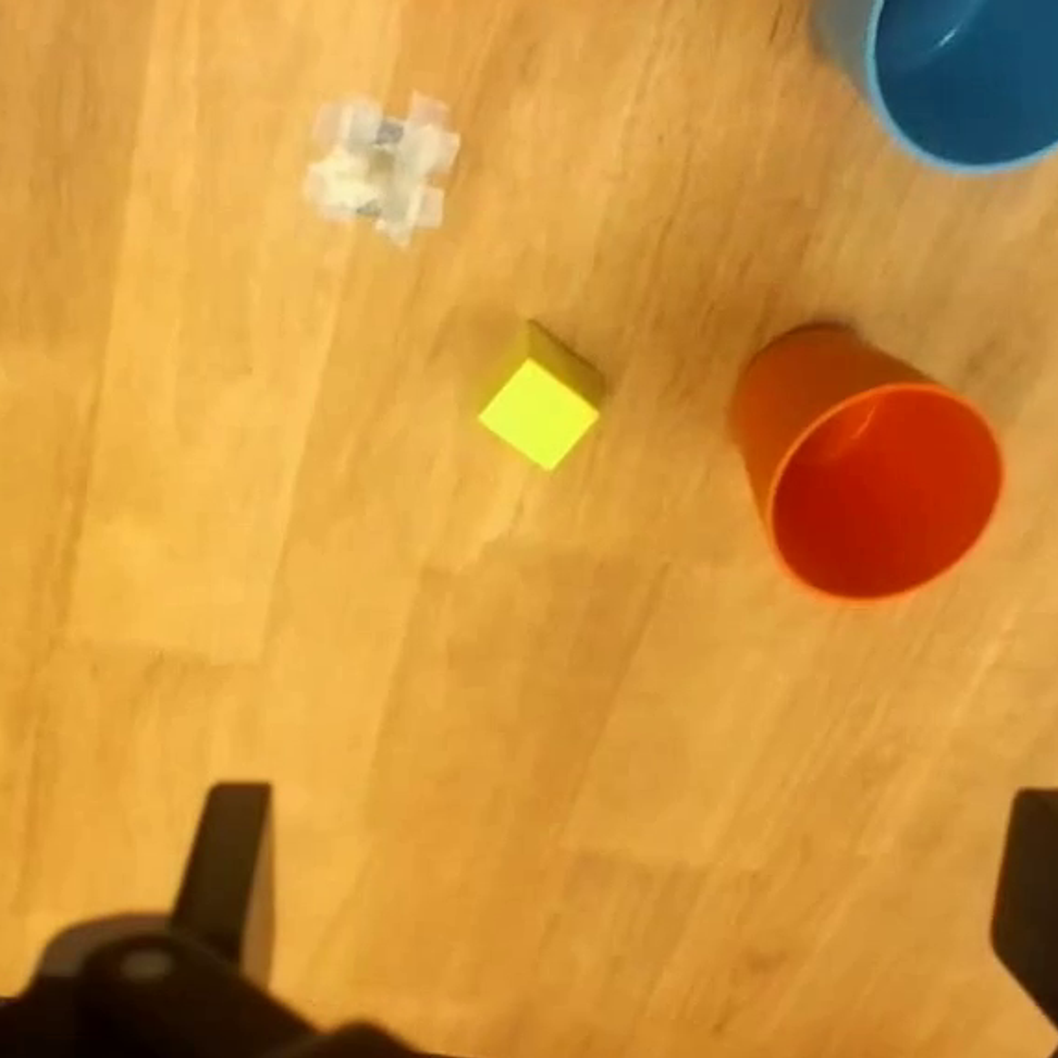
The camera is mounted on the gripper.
**After mirroring the image left-to-right, would the small yellow cube at 542,404 sit to the left or right of the blue cup at 992,74?**
right

**Putting the orange-red cup at 864,472 and the small yellow cube at 542,404 in a lunchbox without changing their sideways order in the image, on which side does the orange-red cup at 864,472 end up: right or left?**
right

**Discarding the one that sits higher in the picture, which of the blue cup at 992,74 or the small yellow cube at 542,404 is kept?**
the small yellow cube

